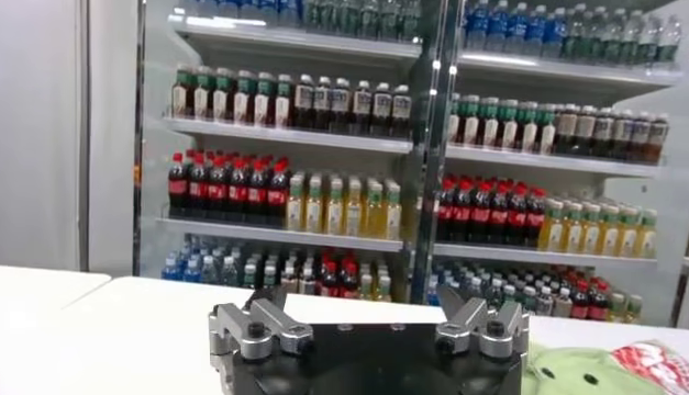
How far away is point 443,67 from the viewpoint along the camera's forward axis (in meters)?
1.188

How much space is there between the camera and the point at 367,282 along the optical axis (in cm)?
133.5

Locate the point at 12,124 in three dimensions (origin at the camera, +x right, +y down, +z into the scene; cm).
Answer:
(-168.6, -37.0, 181.9)

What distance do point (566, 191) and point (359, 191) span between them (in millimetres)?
1028

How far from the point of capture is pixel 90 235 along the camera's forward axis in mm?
1900

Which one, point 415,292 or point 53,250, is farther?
point 53,250

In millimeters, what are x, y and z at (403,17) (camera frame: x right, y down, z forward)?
(211, -642, 1297)

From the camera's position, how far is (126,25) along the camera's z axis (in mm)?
1786

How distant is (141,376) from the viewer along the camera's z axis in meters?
0.378

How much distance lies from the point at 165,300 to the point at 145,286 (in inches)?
2.18

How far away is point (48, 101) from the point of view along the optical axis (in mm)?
1816

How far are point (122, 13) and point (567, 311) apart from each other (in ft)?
7.848

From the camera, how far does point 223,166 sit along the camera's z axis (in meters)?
1.307

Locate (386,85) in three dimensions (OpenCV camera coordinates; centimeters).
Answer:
(15.0, -40.6, 131.8)

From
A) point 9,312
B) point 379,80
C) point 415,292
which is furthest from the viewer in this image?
point 379,80

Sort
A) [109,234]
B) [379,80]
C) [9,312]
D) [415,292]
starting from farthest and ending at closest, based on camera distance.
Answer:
1. [109,234]
2. [379,80]
3. [415,292]
4. [9,312]

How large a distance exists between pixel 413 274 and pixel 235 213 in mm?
672

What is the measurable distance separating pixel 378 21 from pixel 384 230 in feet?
2.476

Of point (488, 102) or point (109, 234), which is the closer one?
point (488, 102)

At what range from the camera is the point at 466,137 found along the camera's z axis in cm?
134.3

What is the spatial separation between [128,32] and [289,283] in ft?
4.948

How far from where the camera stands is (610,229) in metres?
1.354

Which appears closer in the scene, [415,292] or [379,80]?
[415,292]
